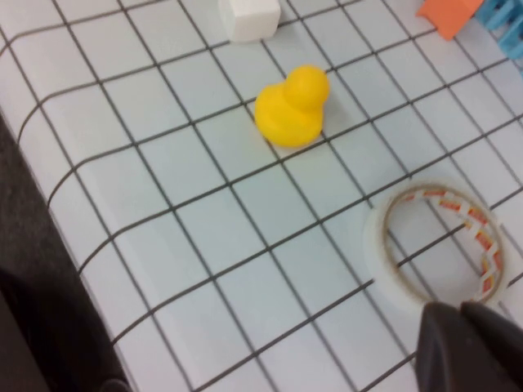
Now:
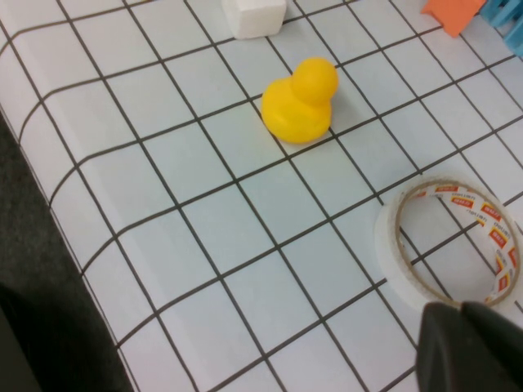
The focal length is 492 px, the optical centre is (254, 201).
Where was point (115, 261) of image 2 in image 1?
[111, 262]
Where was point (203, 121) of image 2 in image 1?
[197, 124]
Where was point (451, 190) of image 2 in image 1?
[439, 194]
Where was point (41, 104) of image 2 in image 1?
[39, 108]
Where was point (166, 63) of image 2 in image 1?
[162, 67]
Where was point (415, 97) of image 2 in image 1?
[407, 101]
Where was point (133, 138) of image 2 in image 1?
[129, 141]
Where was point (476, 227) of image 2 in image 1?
[463, 230]
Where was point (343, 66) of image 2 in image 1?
[337, 69]
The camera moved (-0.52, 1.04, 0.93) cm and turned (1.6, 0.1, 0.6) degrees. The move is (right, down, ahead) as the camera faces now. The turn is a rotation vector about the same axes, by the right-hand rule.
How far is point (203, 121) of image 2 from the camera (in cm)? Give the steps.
In image 1: (197, 124)
Lens distortion: small
Without the rotation = (197, 124) rotated by (-1.6, -0.1, -0.6) degrees = (196, 139)
Disparity in y = 139 − 121 = 18 px
Pixels from centre = 139 − 201 = -62 px
Depth = (focal length × move down − pixels from centre × move ahead) / disparity = (492 × 1.04 − (-62) × 0.93) / 18 = (511.68 − (-57.66)) / 18 = 569.34 / 18 = 31.6 cm
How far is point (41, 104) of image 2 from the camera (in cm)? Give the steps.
In image 1: (39, 108)
Lens distortion: small
Without the rotation = (39, 108) rotated by (-1.6, -0.1, -0.6) degrees = (38, 124)
Disparity in y = 124 − 104 = 20 px
Pixels from centre = 124 − 201 = -77 px
Depth = (focal length × move down − pixels from centre × move ahead) / disparity = (492 × 1.04 − (-77) × 0.93) / 20 = (511.68 − (-71.61)) / 20 = 583.29 / 20 = 29.2 cm
